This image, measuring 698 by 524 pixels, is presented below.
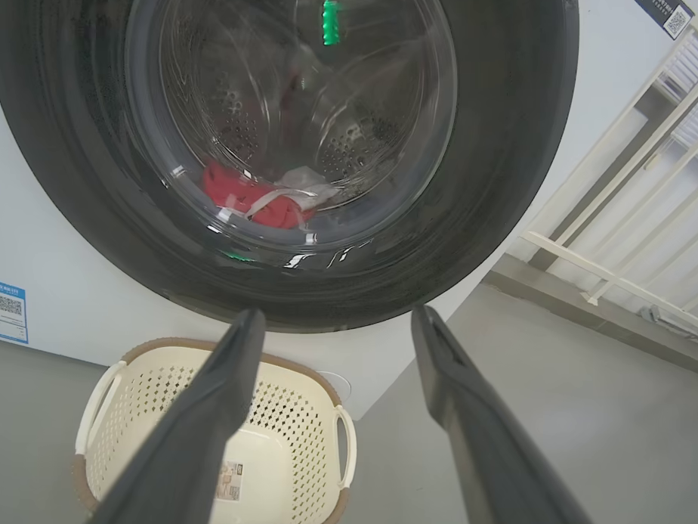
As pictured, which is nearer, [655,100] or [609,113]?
[609,113]

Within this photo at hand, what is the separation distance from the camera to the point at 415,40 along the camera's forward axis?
1.079 feet

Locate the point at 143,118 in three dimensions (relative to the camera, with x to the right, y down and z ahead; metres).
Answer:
(-0.196, -0.137, 0.343)

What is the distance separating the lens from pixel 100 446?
1.234ft

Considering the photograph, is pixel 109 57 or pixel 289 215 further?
pixel 289 215

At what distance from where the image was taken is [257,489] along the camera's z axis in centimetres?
50.1

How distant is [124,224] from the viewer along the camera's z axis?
351 mm

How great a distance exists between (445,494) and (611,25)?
69.6cm

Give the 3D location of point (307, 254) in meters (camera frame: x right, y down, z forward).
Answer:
(-0.046, -0.008, 0.418)

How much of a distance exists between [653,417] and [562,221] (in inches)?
30.17

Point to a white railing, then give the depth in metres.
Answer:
(660,215), 1.487 metres

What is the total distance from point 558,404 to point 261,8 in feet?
3.730

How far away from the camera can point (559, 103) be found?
299mm

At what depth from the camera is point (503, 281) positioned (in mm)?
1463

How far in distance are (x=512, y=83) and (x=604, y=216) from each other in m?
1.519

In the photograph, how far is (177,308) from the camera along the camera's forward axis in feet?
1.507

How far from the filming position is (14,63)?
257 millimetres

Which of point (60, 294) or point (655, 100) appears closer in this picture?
point (60, 294)
